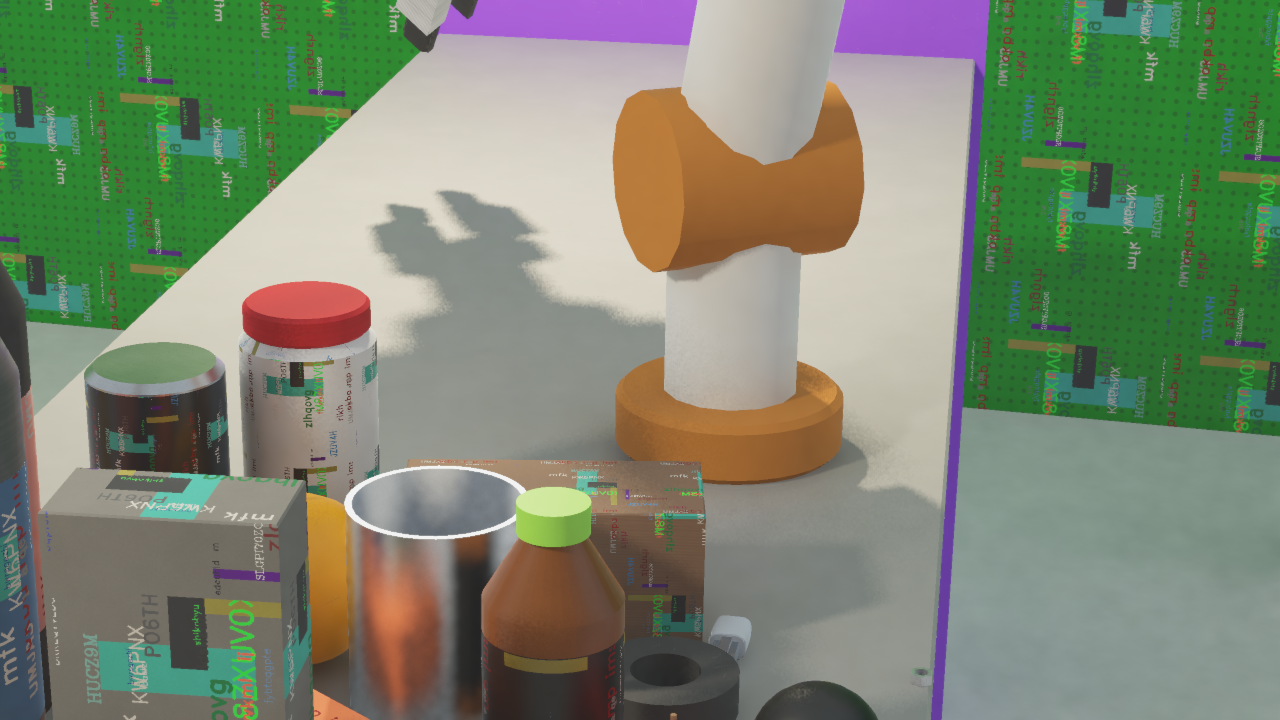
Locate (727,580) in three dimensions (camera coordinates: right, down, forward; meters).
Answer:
(0.044, 0.111, 1.208)

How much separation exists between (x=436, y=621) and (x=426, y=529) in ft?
0.25

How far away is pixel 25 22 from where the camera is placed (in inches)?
146.91

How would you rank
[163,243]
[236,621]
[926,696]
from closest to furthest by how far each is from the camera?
[236,621] → [926,696] → [163,243]

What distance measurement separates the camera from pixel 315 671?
1.11 meters

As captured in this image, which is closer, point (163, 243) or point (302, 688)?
point (302, 688)

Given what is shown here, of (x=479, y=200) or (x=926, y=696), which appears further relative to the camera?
(x=479, y=200)

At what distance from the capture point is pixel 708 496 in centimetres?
130.8

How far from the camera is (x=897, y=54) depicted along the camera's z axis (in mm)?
2335

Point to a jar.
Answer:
(309, 386)

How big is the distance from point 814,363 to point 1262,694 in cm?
144.2

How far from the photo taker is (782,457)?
132.0 cm

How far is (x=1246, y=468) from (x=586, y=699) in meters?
2.60

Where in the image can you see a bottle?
(553, 619)

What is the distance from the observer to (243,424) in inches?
46.06

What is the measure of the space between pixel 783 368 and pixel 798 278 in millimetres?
51

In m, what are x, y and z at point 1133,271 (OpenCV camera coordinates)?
(0.716, -0.128, 3.484)

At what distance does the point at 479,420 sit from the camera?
1.41m

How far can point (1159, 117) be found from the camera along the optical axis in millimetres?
3402
